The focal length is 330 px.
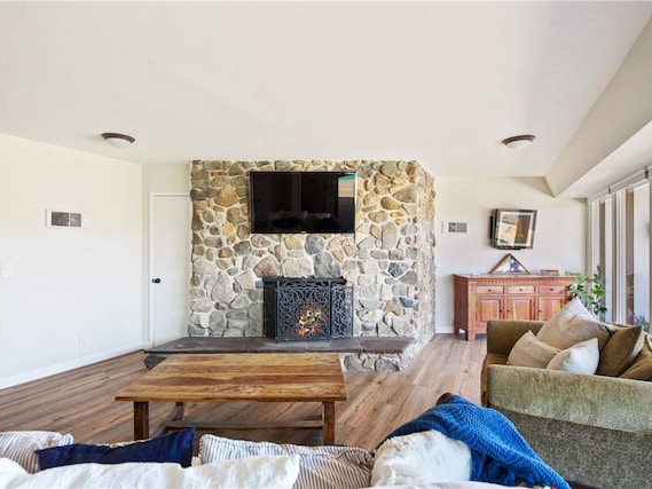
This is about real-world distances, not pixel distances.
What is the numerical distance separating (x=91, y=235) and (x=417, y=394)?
372cm

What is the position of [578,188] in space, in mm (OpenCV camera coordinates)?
(3088, -690, 4134)

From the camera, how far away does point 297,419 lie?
91.8 inches

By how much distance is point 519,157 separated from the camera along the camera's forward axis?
3820 millimetres

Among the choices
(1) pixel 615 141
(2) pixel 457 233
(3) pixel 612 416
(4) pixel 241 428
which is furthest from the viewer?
(2) pixel 457 233

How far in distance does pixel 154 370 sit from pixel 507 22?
2.84m

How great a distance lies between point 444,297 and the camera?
487 centimetres

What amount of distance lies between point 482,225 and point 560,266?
49.0 inches

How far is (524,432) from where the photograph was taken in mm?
1505

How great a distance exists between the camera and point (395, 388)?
2.89 meters

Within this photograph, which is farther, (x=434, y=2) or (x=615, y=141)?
(x=615, y=141)

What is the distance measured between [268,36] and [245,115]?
929 mm

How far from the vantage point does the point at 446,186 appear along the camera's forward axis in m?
4.89

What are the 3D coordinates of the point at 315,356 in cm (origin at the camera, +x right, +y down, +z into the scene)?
(-8, 81, 233)

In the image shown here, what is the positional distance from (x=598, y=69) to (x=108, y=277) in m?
4.74

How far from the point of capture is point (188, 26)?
169 centimetres

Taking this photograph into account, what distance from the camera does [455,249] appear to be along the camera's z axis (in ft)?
16.1

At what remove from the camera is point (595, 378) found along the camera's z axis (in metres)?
1.46

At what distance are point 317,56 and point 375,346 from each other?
2.68m

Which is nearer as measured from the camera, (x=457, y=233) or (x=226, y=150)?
(x=226, y=150)

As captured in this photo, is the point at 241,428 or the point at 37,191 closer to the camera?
the point at 241,428

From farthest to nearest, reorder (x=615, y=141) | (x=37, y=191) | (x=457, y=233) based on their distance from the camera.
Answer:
(x=457, y=233) → (x=37, y=191) → (x=615, y=141)

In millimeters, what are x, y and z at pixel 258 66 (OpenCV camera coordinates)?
(-428, -1113, 2021)
